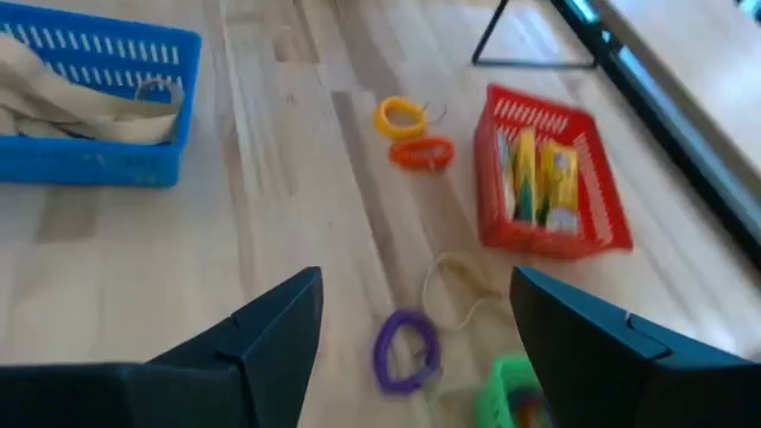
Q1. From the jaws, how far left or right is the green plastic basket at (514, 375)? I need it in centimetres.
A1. 6.6 to the right

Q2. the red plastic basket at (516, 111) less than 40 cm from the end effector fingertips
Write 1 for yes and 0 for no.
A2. 1

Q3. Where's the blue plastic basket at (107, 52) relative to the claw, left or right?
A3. left

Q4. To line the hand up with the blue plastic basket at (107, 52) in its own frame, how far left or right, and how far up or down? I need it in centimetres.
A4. 21.5 to the left, then 6.8 up

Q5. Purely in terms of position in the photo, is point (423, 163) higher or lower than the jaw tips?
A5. higher

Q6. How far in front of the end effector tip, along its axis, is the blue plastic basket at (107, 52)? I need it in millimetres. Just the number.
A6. 203

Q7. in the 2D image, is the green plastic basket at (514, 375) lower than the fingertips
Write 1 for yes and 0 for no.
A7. 1

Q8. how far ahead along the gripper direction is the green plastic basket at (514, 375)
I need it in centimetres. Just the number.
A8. 8.9

